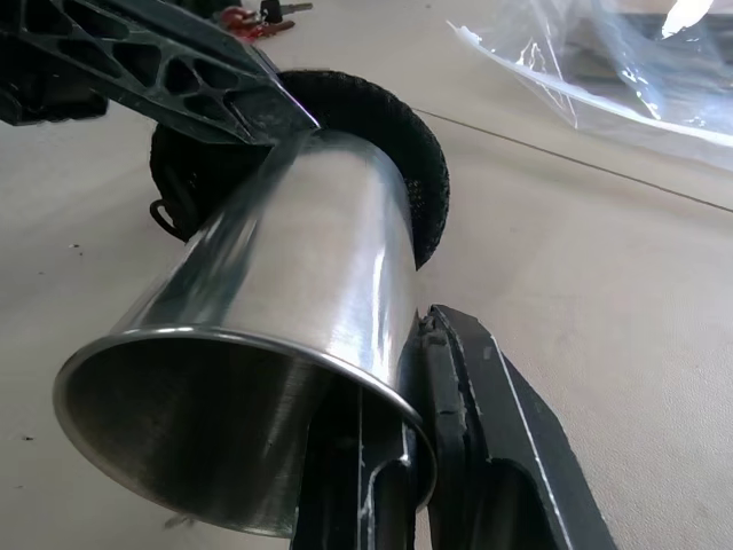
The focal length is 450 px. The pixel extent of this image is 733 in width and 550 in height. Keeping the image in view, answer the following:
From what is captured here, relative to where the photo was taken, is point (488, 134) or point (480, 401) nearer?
point (480, 401)

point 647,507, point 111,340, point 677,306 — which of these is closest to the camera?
point 111,340

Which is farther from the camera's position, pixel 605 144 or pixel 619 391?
pixel 605 144

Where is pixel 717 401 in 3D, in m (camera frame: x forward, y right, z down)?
(0.122, 0.096, 0.034)

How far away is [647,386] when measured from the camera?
0.418 feet

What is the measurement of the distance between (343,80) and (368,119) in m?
0.012

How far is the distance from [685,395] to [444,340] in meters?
0.093

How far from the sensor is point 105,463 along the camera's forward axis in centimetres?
7.2

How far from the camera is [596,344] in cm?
13.9

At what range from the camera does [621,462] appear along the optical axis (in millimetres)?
113

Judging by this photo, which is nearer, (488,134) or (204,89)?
(204,89)

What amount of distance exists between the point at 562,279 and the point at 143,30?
0.146m

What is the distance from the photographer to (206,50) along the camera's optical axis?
0.102 meters

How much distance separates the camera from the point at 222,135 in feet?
0.383

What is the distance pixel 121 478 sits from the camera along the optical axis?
7.4 centimetres

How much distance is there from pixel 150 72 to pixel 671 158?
8.36 inches

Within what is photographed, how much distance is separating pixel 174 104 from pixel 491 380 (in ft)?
0.317

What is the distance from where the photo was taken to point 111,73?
10.5 centimetres

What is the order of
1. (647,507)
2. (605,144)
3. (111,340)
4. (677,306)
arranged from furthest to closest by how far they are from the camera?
(605,144) > (677,306) > (647,507) > (111,340)

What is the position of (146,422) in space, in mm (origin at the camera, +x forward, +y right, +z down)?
(78, -38, 25)

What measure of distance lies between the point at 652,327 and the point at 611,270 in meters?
0.026

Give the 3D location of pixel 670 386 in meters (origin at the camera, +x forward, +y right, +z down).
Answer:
(0.126, 0.086, 0.031)

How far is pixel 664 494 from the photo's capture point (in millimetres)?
107
